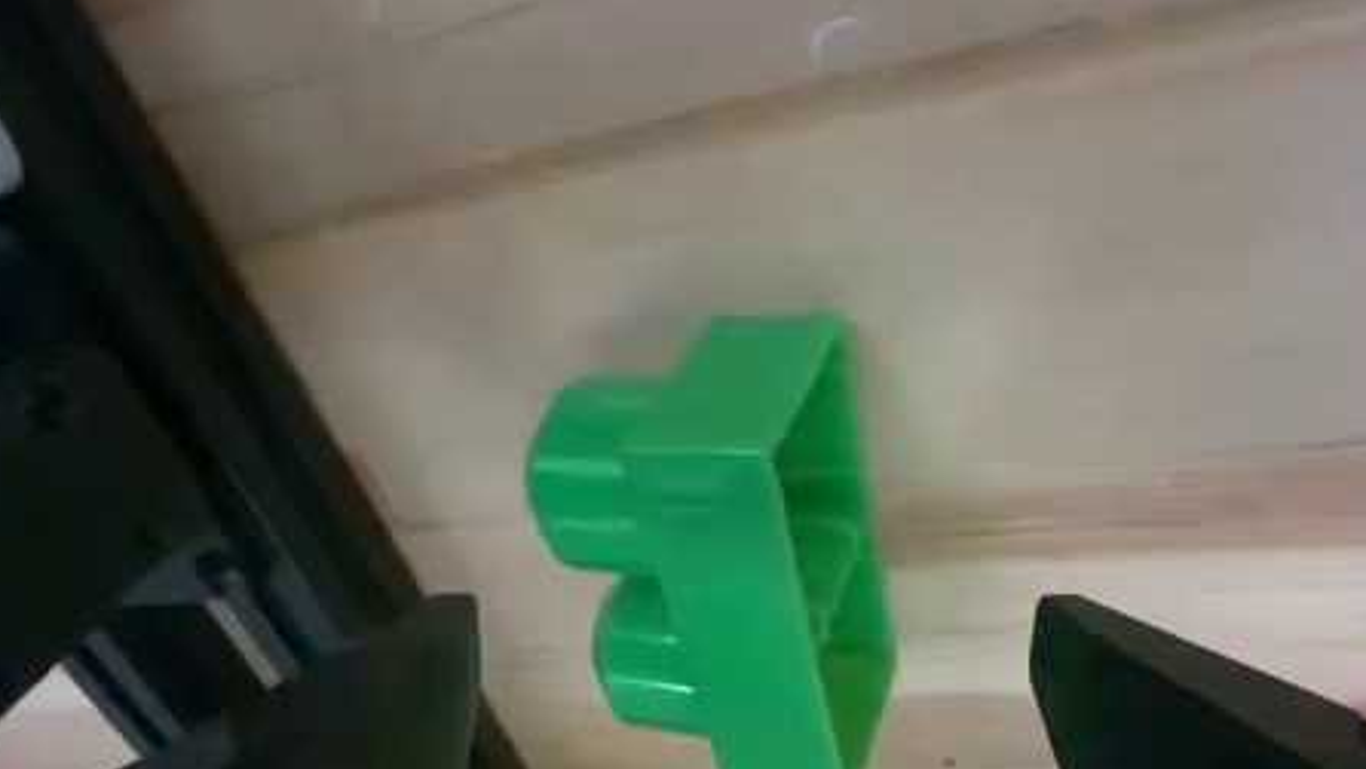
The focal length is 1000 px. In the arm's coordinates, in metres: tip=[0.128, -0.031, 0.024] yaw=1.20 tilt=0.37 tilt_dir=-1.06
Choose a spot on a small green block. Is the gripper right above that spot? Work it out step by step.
Small green block: at (699, 485)
Spot straight below the gripper: (773, 583)
Error right in the image ≈ -0.009 m
Error up in the image ≈ 0.013 m
Image right, in the arm's axes = (cos(yaw), sin(yaw)) = (cos(1.20), sin(1.20)) = (0.362, 0.932)
Image up, in the arm's axes = (-sin(yaw), cos(yaw)) = (-0.932, 0.362)
Move = error right · image right + error up · image up = -0.009 · (0.362, 0.932) + 0.013 · (-0.932, 0.362) = (-0.015, -0.004) m
Goal = tip + move = (0.128, -0.031) + (-0.015, -0.004) = (0.113, -0.035) m
Length of the move = √((-0.015)² + (-0.004)²) = 0.016 m
Lined up (within 0.02 m)? 0.016 < 0.02, so yes
